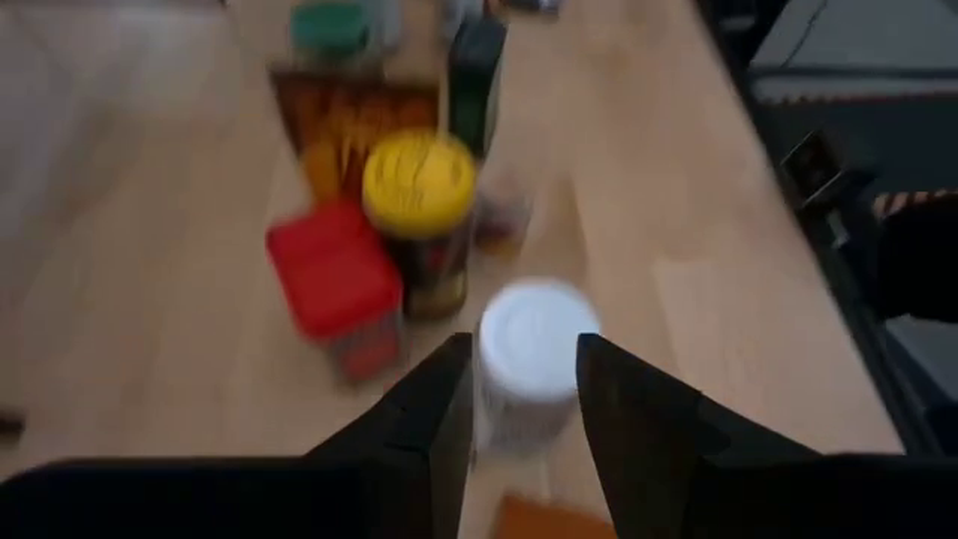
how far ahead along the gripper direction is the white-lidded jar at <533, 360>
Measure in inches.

Roughly 2.3 inches.

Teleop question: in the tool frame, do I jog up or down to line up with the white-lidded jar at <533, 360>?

Down.

